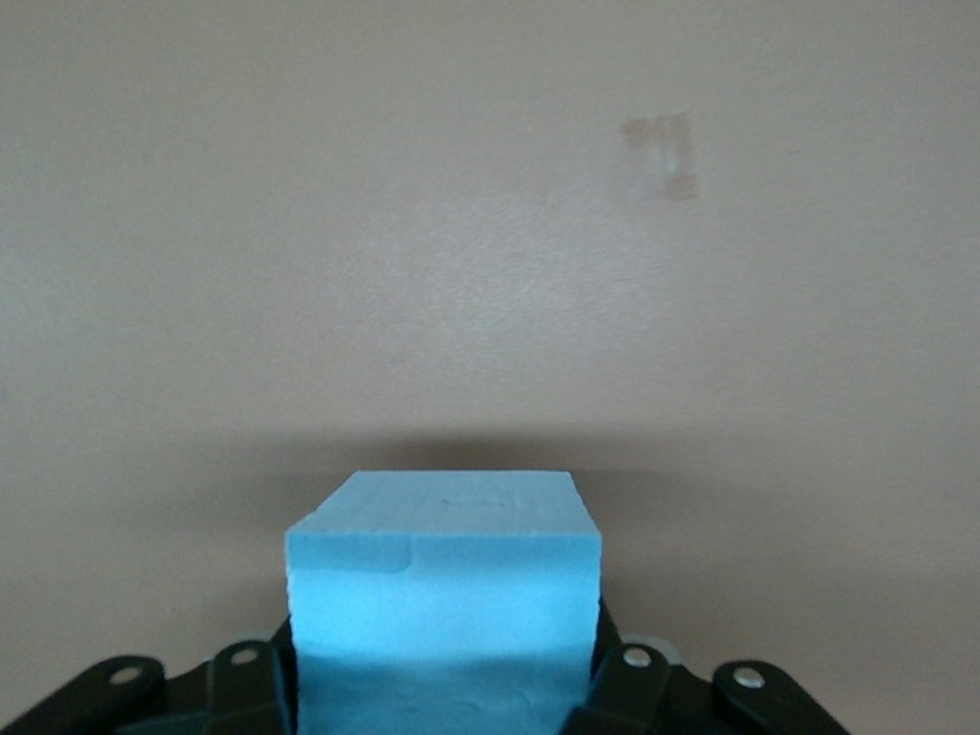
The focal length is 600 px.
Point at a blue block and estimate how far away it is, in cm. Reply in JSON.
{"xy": [444, 588], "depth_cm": 11.6}
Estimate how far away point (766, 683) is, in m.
0.10
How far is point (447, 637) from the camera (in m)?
0.12
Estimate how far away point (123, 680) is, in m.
0.10
